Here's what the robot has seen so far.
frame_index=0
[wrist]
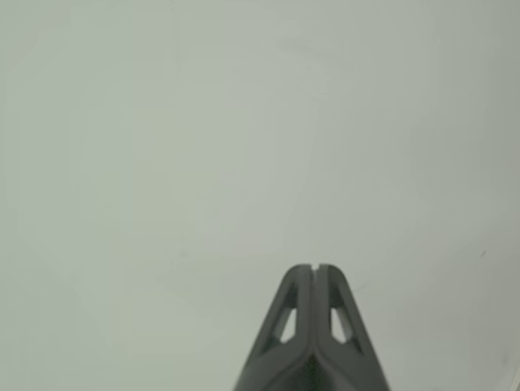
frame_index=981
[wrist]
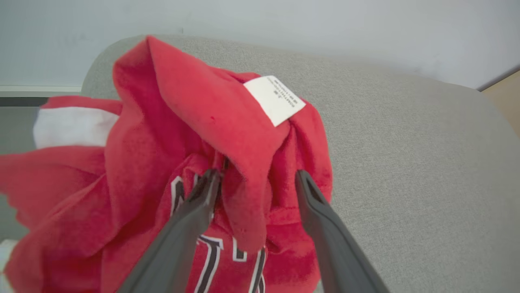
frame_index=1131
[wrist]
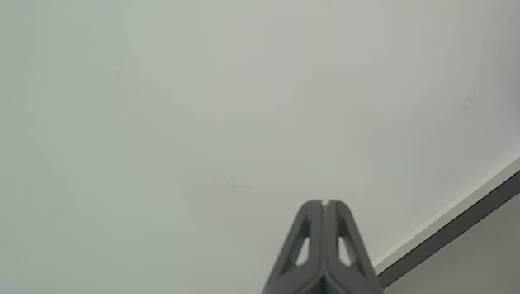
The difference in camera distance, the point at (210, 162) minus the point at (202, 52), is 3.3 inches.
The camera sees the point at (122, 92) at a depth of 23.9 inches.
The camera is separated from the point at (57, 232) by 29.5 inches.
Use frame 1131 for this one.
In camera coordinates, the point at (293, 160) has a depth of 24.9 inches.
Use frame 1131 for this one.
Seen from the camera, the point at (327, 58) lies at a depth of 21.6 inches.
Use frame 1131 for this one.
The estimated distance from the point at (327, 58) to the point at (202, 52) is 6.6 inches.
